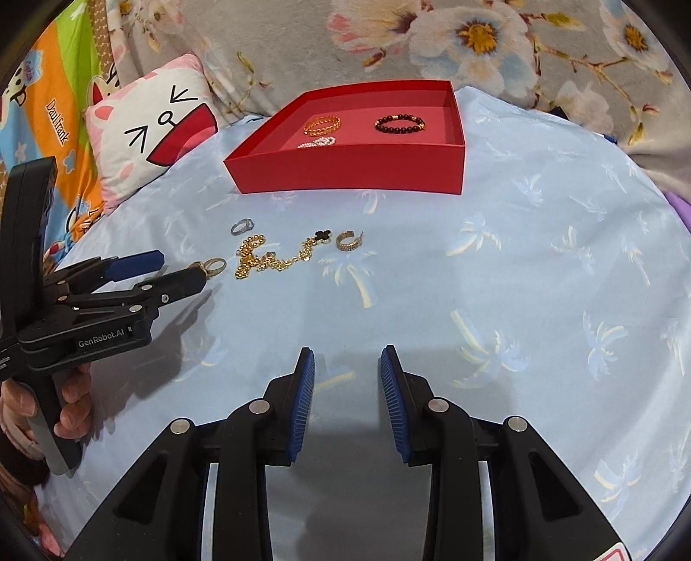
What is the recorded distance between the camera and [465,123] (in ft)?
0.936

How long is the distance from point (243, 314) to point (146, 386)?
0.092m

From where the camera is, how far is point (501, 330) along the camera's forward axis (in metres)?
0.128

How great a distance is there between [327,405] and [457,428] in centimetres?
7.1

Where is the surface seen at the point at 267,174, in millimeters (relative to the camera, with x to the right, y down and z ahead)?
(-82, -119, 248)

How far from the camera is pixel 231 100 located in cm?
52.3

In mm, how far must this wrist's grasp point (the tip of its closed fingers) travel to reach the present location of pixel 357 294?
47

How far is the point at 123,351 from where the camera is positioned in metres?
0.098

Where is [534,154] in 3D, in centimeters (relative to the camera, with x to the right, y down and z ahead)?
(22.4, -16.2, 23.1)

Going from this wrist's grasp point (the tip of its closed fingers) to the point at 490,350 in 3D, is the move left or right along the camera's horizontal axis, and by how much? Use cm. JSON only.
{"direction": "right", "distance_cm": 7.3}

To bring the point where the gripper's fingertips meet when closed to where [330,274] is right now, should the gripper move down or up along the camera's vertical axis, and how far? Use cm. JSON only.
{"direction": "up", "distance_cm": 4.7}

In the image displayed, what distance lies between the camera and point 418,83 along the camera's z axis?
30.5 centimetres

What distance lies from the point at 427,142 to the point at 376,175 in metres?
0.114

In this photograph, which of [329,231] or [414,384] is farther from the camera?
[329,231]

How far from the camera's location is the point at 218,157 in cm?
39.9

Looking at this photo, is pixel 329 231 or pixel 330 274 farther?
pixel 329 231

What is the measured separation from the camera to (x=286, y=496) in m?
0.092

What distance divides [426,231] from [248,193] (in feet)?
0.675

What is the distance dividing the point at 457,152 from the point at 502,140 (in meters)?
0.161

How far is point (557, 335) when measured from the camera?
0.383 ft

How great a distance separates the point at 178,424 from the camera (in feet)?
0.204

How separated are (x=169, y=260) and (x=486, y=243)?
0.928 feet

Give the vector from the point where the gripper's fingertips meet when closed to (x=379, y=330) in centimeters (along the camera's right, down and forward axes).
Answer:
(1.6, -1.5, 1.3)

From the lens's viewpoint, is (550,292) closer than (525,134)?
Yes

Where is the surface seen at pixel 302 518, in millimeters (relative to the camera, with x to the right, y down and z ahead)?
(-20, 100, 85)

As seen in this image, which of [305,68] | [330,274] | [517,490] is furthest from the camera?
[305,68]

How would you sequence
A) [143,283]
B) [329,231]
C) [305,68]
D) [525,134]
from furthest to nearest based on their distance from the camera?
[305,68] > [525,134] > [329,231] > [143,283]
